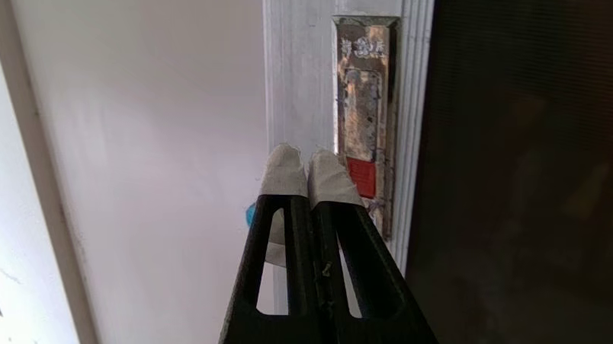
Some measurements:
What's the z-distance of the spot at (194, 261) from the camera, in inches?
26.6

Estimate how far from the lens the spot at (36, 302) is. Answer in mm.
1026

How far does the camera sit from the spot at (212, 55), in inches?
20.1

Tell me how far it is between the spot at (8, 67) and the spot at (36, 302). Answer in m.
0.555

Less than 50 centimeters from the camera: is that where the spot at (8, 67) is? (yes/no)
No.

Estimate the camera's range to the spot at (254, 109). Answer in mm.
508

